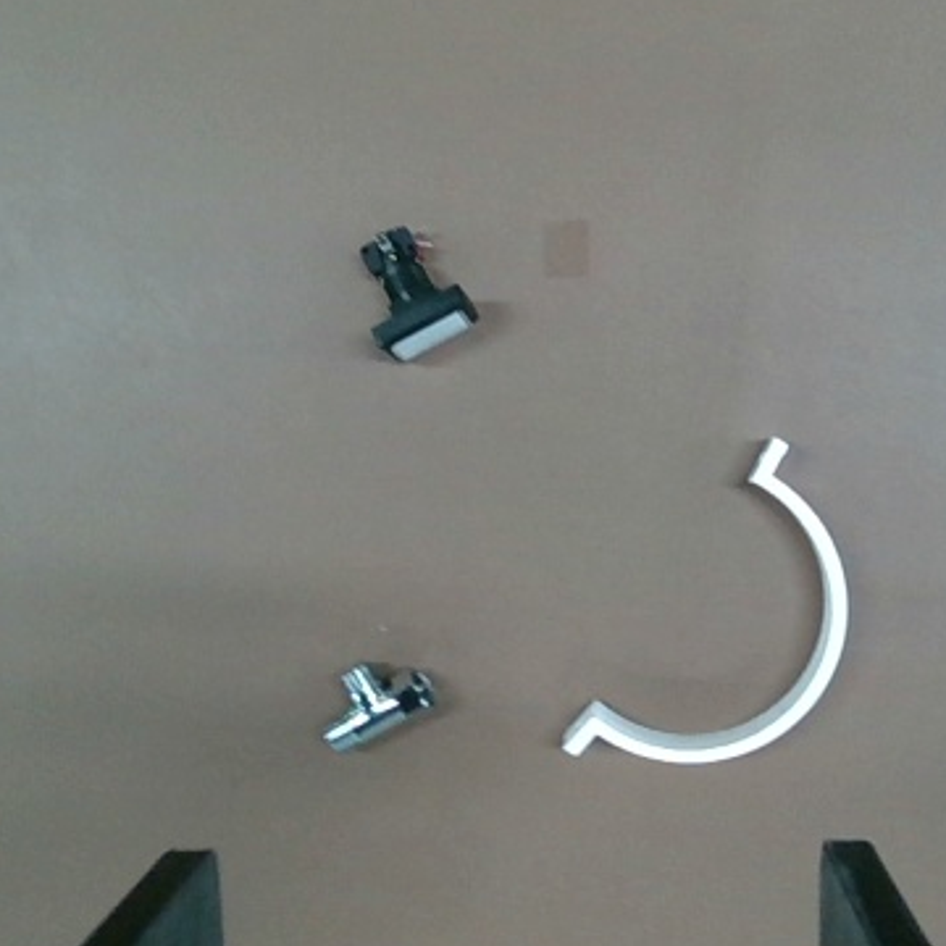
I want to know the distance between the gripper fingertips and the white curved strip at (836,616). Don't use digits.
thirty-nine centimetres
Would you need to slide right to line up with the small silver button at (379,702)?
nope
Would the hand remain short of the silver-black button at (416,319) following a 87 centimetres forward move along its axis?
nope
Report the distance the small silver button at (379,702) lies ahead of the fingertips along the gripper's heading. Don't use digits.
thirty-six centimetres
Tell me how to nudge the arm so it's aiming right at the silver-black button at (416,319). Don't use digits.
eight centimetres to the left; eleven centimetres up
